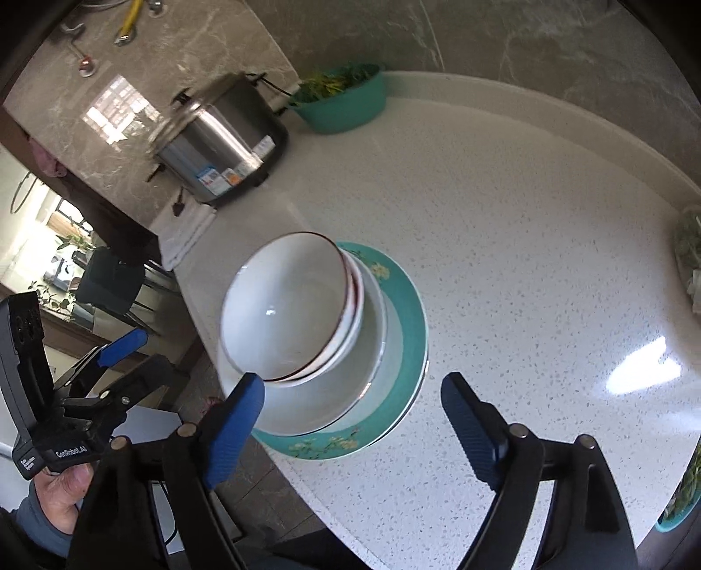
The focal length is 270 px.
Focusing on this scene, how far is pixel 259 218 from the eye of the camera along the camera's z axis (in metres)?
0.410

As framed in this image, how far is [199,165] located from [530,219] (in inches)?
19.52

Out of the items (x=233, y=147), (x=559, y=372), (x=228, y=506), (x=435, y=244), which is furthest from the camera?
(x=228, y=506)

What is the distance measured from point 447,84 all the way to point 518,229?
1.021ft

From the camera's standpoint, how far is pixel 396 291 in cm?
22.6

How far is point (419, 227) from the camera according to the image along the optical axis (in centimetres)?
28.4

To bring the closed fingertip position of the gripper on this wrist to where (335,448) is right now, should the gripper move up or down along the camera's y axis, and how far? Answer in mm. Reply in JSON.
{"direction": "down", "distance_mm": 76}

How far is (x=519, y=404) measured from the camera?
180mm

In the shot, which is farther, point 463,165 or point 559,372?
point 463,165

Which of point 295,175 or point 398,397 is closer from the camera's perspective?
point 398,397

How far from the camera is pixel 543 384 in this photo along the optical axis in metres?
0.177

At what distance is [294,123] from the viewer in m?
0.539

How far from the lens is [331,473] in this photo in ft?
0.704

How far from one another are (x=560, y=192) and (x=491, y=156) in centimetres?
10.6

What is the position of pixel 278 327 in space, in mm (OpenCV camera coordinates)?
(-59, 20, 211)

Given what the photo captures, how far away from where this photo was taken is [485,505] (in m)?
0.154

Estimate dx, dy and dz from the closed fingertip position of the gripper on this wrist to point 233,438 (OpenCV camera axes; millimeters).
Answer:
(-43, 11, -49)

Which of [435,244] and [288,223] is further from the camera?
[288,223]

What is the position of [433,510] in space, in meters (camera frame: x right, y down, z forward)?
(0.069, 0.175, 0.169)

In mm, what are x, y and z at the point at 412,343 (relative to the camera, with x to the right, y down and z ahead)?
(48, 32, 207)

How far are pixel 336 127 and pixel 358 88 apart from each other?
0.096 m

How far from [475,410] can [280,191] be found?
44.1cm

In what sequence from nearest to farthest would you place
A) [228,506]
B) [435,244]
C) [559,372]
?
[559,372], [435,244], [228,506]

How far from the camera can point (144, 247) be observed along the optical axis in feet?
1.932

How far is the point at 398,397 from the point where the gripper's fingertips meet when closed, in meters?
0.082

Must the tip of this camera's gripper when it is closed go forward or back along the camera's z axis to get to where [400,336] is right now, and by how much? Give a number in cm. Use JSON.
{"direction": "forward", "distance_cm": 8.7}

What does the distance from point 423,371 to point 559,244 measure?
199mm
